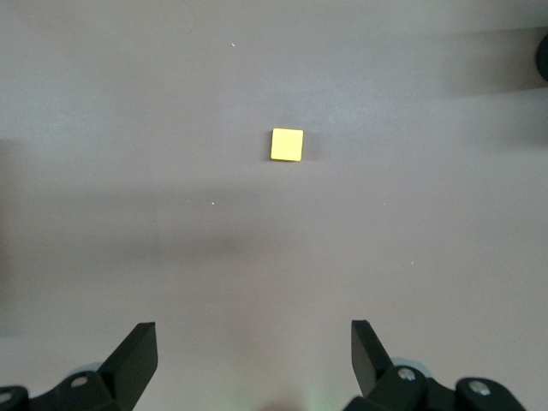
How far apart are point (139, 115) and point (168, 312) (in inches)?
14.80

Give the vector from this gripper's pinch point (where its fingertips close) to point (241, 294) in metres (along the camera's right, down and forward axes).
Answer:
(-0.057, 0.109, 0.478)

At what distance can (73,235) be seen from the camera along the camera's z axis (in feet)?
2.037

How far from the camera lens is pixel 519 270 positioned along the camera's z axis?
62.8 centimetres

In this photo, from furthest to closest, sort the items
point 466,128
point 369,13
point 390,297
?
point 390,297 > point 466,128 > point 369,13

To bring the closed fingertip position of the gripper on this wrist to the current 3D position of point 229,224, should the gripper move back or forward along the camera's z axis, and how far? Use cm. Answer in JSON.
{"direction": "forward", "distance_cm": 45.1}

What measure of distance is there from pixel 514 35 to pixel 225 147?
20.48 inches

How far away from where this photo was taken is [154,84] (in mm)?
568

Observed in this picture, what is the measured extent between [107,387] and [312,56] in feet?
1.836

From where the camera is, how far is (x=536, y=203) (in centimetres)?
60.2

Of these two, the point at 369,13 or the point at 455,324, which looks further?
the point at 455,324

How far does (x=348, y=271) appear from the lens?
0.632 metres

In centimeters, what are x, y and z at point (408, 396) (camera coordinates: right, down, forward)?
(3.8, 5.4, 9.4)

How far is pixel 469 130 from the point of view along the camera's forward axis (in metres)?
0.579

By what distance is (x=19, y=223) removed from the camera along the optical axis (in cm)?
61.6

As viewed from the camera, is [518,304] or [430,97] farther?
[518,304]

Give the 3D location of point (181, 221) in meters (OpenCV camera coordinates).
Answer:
(-0.175, 0.027, 0.614)

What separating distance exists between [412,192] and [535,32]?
0.324 meters

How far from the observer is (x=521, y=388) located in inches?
26.70

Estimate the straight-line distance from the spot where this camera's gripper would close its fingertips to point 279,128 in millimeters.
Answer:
462

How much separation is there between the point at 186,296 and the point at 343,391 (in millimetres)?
381

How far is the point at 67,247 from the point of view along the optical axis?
625 millimetres

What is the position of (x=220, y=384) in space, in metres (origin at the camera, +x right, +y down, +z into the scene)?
(-0.115, 0.369, 0.681)

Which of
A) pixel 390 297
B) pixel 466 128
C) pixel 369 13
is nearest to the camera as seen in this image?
pixel 369 13

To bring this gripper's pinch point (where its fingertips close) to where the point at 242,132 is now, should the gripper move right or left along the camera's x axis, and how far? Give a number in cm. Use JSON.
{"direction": "left", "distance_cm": 4.8}

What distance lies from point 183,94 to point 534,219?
0.677m

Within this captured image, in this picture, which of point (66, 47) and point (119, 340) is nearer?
point (66, 47)
